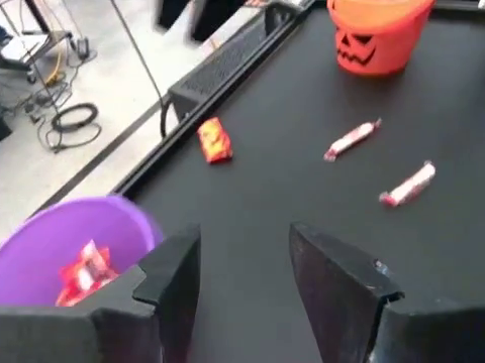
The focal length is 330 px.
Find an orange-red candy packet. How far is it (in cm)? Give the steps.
Pixel: (214, 137)
Edges: (201, 144), (228, 136)
Apparent size = √((228 - 201)² + (144 - 136)²) = 28 px
Actual size ≈ 3.9 cm
Depth = focal length · actual size / apparent size = 330 · 3.9 / 28 = 46.0 cm
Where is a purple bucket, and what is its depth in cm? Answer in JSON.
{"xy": [19, 281], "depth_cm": 27.9}
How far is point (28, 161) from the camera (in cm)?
194.4
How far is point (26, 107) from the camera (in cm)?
235.7
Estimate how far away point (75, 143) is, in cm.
197.7
